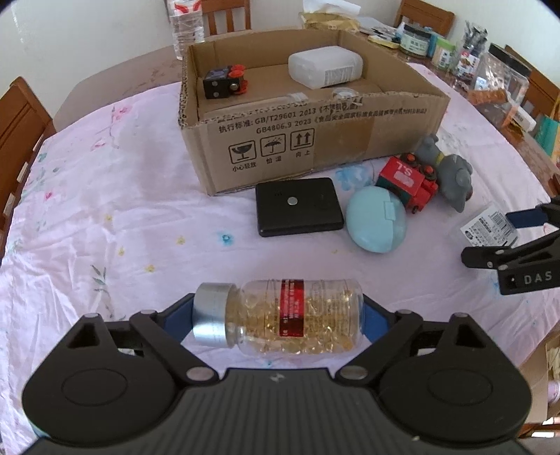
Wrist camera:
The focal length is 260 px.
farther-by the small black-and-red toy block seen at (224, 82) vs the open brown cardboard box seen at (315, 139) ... 0.069 meters
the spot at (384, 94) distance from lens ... 0.175 meters
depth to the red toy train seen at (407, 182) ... 0.197 meters
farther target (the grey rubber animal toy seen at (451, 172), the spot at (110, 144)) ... the spot at (110, 144)
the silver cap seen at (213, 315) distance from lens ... 0.123 meters
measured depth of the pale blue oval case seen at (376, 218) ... 0.185 meters
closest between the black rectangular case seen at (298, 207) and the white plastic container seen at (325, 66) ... the black rectangular case
